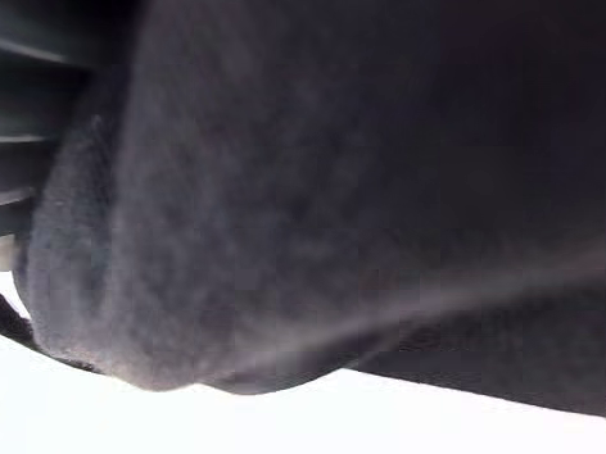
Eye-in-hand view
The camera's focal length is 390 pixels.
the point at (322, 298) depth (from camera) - 0.06 m
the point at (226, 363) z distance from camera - 0.07 m
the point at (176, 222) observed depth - 0.06 m
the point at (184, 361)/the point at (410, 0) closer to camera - the point at (410, 0)
